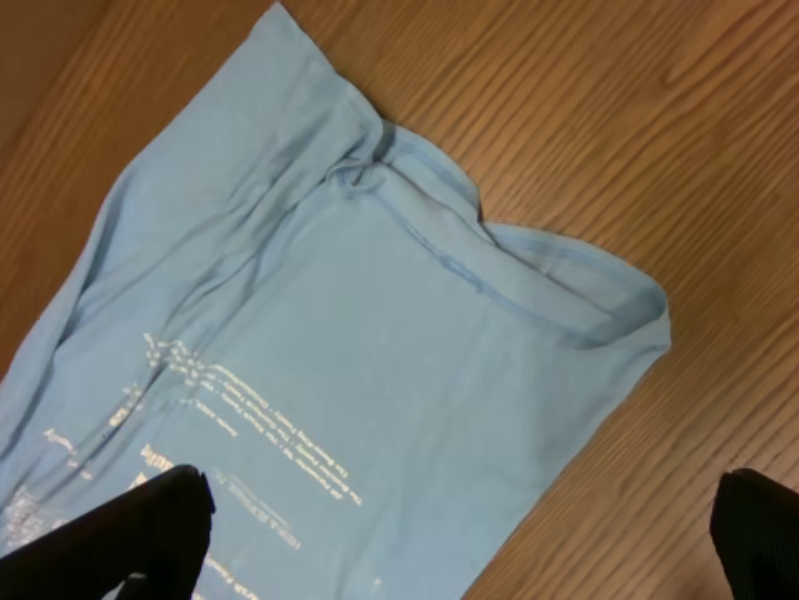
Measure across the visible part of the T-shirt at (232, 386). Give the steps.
Real size: about 40.1 cm
Edges: (74, 270), (480, 569)
Size in the image = sqrt((480 - 74)^2 + (569 - 270)^2) = 504 px
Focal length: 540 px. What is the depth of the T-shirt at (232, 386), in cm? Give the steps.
Depth = focal length * real size / size in the image = 540 * 40.1 / 504 = 43.0 cm
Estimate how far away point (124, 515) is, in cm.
7.2
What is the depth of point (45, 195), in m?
0.448
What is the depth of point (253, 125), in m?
0.412
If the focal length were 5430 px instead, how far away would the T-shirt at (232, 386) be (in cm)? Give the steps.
Depth = focal length * real size / size in the image = 5430 * 40.1 / 504 = 432.0 cm
